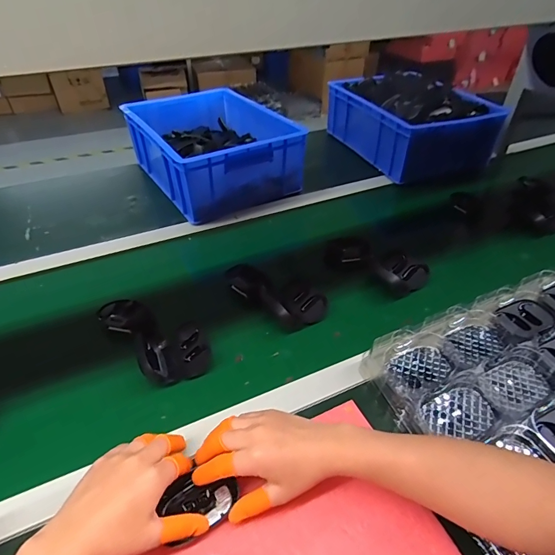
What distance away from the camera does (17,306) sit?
0.647 meters

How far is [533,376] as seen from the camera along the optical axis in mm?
503

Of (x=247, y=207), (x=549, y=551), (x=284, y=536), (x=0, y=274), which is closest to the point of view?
(x=549, y=551)

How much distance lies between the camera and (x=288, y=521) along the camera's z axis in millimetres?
400

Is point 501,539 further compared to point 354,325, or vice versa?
point 354,325

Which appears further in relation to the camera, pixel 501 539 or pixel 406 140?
pixel 406 140

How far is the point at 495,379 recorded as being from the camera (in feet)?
1.640

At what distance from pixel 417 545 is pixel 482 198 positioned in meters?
0.773

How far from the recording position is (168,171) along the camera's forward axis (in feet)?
2.673

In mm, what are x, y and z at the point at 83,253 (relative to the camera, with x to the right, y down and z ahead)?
(-358, -45, 715)

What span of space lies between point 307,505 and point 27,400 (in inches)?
16.01

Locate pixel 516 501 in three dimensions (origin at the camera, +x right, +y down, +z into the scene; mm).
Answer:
(203, 190, 329)

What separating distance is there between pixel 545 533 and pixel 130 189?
93.0 cm

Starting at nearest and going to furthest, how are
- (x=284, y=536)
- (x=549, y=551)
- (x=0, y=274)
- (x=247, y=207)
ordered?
(x=549, y=551) → (x=284, y=536) → (x=0, y=274) → (x=247, y=207)

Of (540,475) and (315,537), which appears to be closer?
(540,475)

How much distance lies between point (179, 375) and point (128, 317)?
133 mm

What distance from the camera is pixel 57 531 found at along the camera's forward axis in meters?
0.313

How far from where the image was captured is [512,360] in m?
0.519

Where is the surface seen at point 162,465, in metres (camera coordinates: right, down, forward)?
(-0.112, 0.183, 0.377)

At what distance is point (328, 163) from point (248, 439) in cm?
102.0

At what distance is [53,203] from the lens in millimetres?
868

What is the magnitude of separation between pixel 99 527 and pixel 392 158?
891 millimetres

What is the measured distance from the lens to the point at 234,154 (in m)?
0.768
